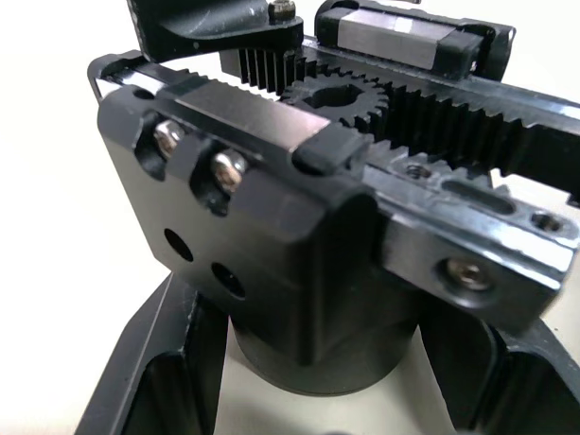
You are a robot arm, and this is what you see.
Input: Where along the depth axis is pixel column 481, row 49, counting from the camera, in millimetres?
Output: 62 millimetres
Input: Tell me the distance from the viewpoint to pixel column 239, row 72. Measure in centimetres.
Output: 7.4 centimetres
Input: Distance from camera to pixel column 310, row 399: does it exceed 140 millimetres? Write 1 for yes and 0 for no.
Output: 0
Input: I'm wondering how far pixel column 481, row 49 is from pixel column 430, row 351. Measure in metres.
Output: 0.057 metres
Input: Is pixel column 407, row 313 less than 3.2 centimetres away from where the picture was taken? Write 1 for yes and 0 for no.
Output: 0
